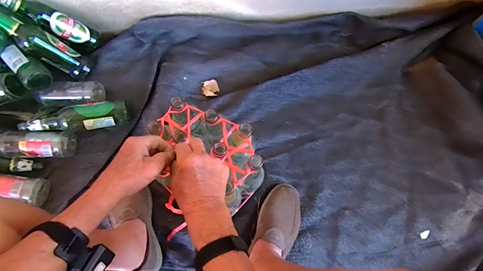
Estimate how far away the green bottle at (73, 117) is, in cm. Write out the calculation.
Edges: (17, 127), (127, 111)
Physical span ≈ 30.3 cm
Apparent span = √((127 − 17)² + (127 − 111)²) = 111 px
Focal length ≈ 280 px
Depth = focal length × physical span / apparent span = 280 × 30.3 / 111 = 76.4 cm
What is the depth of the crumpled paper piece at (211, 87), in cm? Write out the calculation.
Edges: (201, 88), (219, 88)
Physical span ≈ 5.5 cm
Apparent span = 219 − 201 = 18 px
Depth = focal length × physical span / apparent span = 280 × 5.5 / 18 = 85.6 cm
